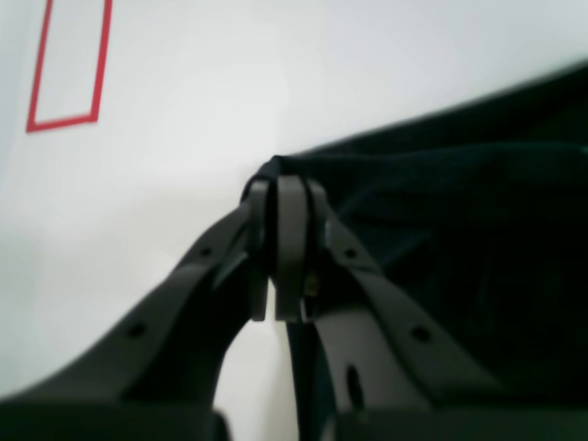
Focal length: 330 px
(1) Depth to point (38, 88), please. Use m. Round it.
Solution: 0.35 metres
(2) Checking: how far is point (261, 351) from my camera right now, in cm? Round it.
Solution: 20 centimetres
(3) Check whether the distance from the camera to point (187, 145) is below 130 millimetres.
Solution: no
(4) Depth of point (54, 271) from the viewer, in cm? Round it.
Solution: 28 centimetres
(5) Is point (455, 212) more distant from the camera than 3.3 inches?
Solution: yes
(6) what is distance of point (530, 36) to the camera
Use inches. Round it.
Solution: 7 inches
